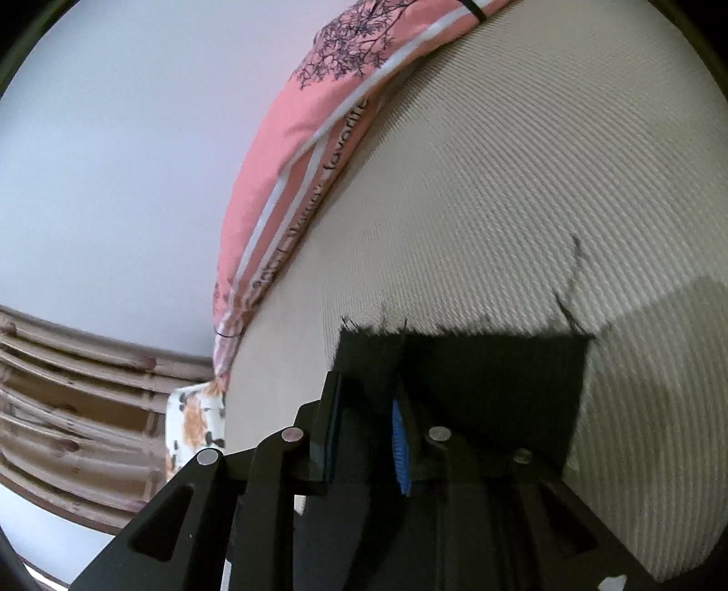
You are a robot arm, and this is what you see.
what depth is the spot at pixel (249,380) at
(Unit: inches)
16.8 in
Identify whichever of the spot at pixel (376,450) and the spot at pixel (273,473) lies farther from the camera.
the spot at pixel (376,450)
Give the 3D distance separating the spot at pixel (300,376) and the spot at pixel (163,195). (Unit: inches)
18.2 in
